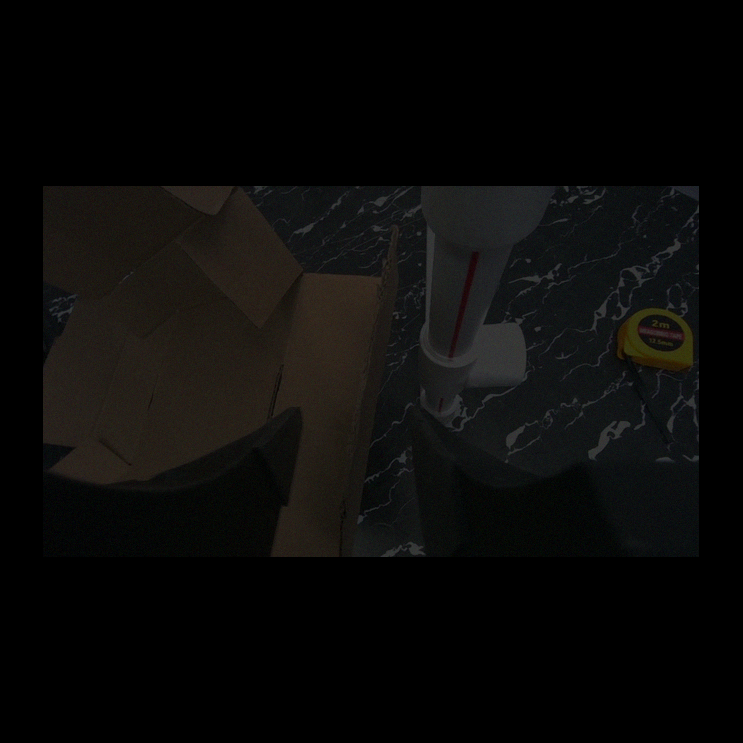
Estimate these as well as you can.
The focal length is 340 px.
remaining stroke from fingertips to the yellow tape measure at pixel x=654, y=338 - 6in
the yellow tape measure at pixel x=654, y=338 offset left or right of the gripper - right by 11in
